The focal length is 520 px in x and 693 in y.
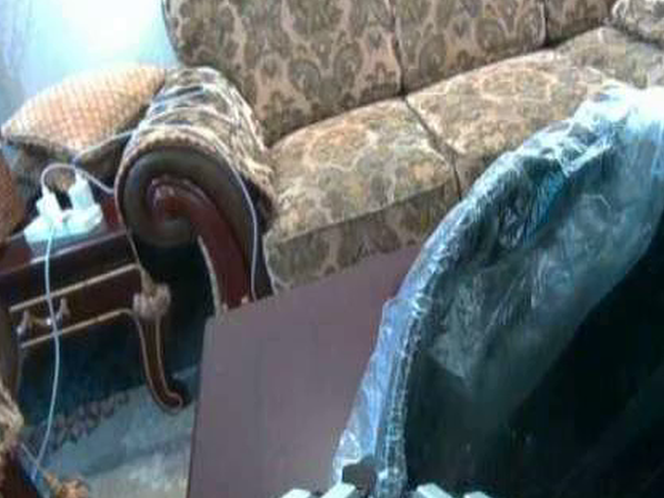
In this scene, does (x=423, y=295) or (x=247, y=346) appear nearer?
(x=423, y=295)

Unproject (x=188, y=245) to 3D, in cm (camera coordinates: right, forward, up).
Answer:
(-39.3, 144.0, 0.5)

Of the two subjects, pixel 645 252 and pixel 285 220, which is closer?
pixel 645 252

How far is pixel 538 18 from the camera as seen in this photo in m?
1.88

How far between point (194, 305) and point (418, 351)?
1.39 meters

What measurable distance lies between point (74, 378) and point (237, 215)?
2.818ft

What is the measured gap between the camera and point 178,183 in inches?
52.80

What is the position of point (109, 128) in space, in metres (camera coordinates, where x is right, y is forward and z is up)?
(-0.677, 1.631, 0.272)

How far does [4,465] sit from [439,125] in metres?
1.25

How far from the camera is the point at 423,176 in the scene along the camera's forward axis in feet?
4.57

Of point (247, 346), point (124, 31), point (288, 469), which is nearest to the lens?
point (288, 469)

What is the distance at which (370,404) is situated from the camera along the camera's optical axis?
19.2 centimetres

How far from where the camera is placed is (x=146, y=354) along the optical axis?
158.2 centimetres

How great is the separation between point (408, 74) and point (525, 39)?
0.43 metres

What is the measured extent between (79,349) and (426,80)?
4.520 feet

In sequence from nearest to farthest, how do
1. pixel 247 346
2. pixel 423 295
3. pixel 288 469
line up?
pixel 423 295 → pixel 288 469 → pixel 247 346

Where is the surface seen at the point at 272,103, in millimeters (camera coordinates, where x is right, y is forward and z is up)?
(-205, 1855, 379)

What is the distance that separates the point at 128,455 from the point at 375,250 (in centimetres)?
90.2

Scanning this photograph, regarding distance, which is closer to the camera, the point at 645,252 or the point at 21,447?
the point at 645,252

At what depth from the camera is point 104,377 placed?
1814mm

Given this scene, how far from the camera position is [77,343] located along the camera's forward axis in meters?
1.70

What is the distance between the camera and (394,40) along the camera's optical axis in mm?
1861

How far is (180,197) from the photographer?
134.5 cm
